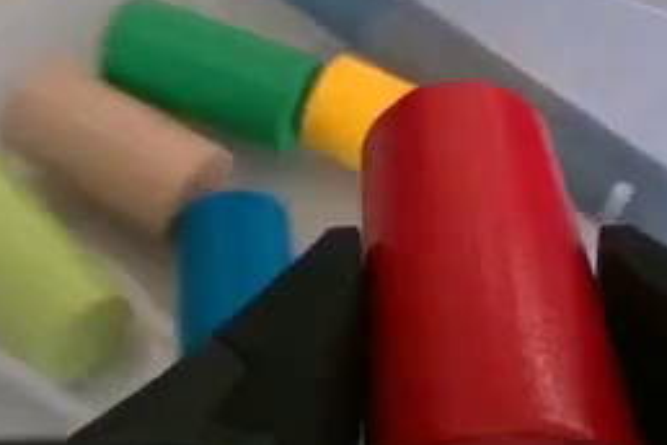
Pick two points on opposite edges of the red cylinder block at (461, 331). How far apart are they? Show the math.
Actual size ≈ 2.5 cm
Edge pixels: (370, 333), (602, 329)
Size in the image = √((602 − 370)² + (333 − 329)²) = 232 px
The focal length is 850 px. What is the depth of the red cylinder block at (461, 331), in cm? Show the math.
Distance = focal length × actual size ÷ size in the image = 850 × 2.5 ÷ 232 = 9.2 cm
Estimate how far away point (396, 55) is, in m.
0.27
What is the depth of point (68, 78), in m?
0.23
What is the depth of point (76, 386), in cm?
21.1
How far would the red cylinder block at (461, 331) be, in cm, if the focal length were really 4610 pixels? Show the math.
Distance = focal length × actual size ÷ size in the image = 4610 × 2.5 ÷ 232 = 49.7 cm
